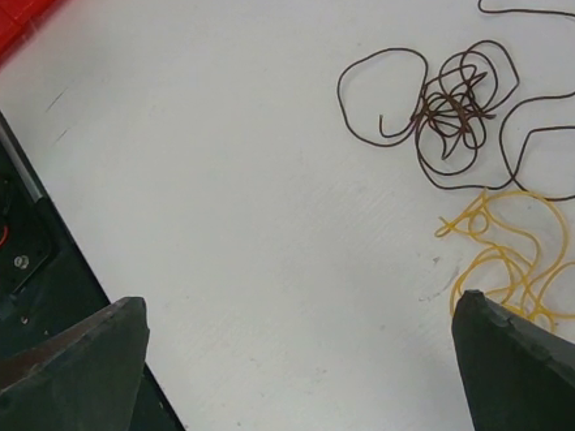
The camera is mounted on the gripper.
Question: The point at (237, 229) and the point at (140, 14): which is further from the camera?
Answer: The point at (140, 14)

Question: The point at (241, 188) and the point at (85, 108): which is further from the camera?
Answer: The point at (85, 108)

Question: How far would I have to move to get from the point at (221, 337) to the point at (237, 229) in a straight line (centimetres)?
Answer: 8.8cm

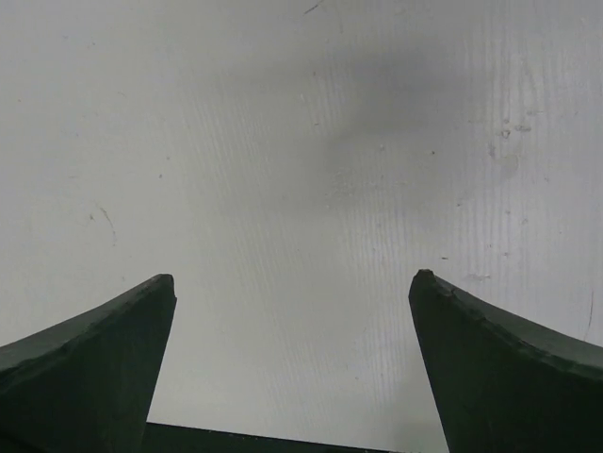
Question: The point at (446, 360) and the point at (331, 318): which is further from the camera?
Answer: The point at (331, 318)

Question: The point at (538, 261) and the point at (309, 429): which is further from the camera?
Answer: The point at (309, 429)

Question: How far would I have to move to get from the point at (331, 318) to the point at (432, 220) in a straight line (centimetres)?
Answer: 11.0cm

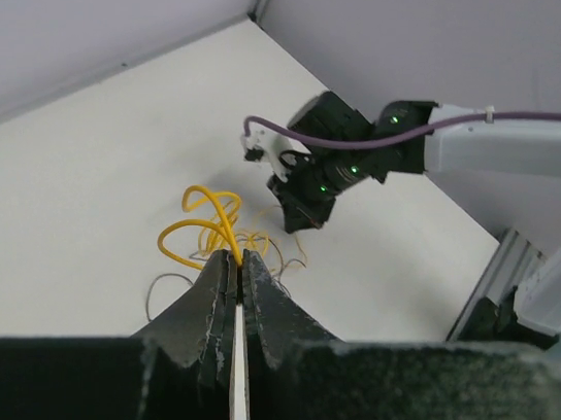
Question: The point at (222, 286) and the point at (535, 61): which is further from the camera?
Answer: The point at (535, 61)

Question: The point at (432, 110) and the point at (226, 175): which is further from the camera?
Answer: The point at (226, 175)

Question: How far would I have to move to get from the point at (226, 175) to the point at (45, 292) in a straight line (centimetres)?
Answer: 33.7cm

